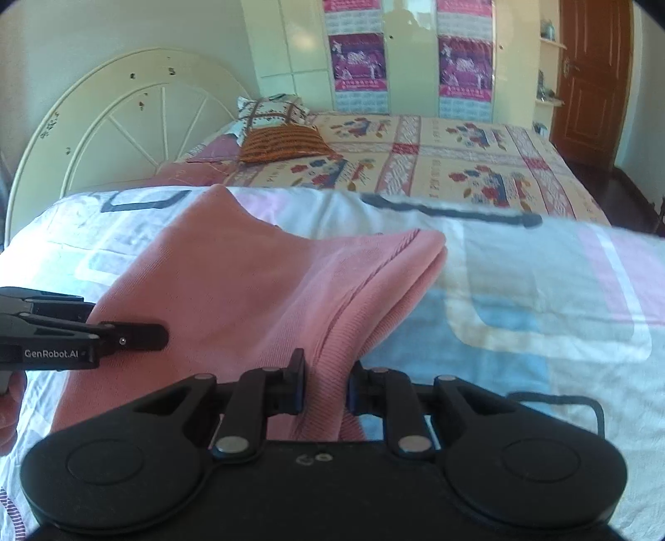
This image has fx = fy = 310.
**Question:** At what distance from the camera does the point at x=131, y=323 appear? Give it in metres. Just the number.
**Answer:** 0.17

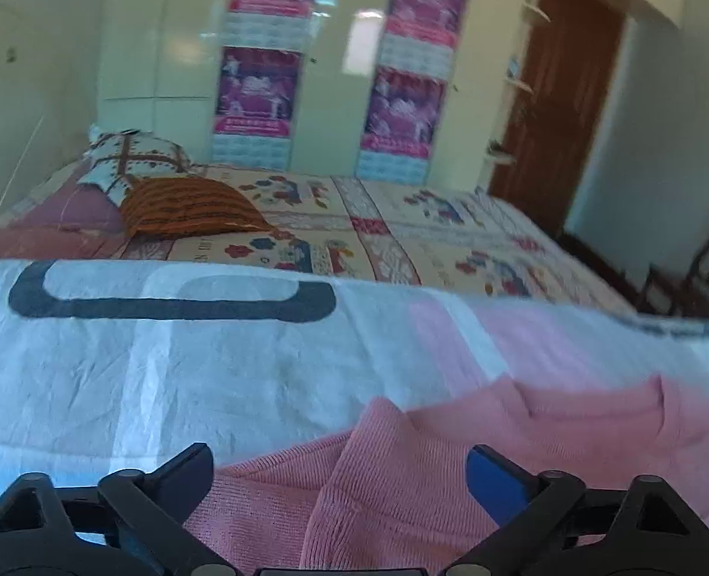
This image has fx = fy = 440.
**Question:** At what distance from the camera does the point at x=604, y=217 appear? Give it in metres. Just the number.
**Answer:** 2.93

